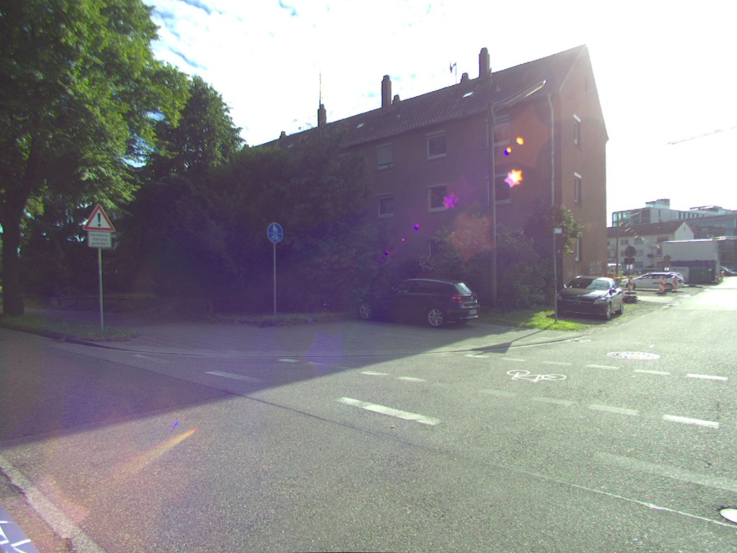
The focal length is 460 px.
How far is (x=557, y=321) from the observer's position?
15.2m

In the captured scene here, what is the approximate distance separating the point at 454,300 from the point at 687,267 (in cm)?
6454

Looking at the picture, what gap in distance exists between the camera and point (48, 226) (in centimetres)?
3787

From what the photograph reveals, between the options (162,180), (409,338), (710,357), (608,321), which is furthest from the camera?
(162,180)

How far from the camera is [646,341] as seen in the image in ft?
37.0

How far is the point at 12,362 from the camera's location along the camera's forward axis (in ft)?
28.0

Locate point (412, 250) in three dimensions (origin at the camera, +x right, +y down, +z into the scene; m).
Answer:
(2.38, -1.37, 25.57)

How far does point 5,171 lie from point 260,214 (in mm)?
10587

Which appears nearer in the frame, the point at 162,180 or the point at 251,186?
the point at 251,186

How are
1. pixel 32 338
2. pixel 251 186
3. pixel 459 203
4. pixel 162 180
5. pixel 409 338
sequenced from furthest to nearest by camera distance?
pixel 162 180 → pixel 459 203 → pixel 251 186 → pixel 32 338 → pixel 409 338

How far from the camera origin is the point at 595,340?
1159 cm

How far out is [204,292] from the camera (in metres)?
18.6

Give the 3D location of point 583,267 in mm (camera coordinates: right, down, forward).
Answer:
(10799, -475, 23639)

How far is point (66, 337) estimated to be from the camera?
39.9ft

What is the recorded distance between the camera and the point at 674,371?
7.51 m

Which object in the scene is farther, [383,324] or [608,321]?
[608,321]

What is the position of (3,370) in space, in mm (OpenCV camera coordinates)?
(-6397, 1595, 7774)

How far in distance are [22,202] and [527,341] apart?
1973 centimetres

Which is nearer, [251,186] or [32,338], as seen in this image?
[32,338]

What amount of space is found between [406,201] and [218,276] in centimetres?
1196

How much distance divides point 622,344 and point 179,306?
14145mm

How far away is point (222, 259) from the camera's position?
625 inches

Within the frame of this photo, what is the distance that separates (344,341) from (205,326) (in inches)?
214
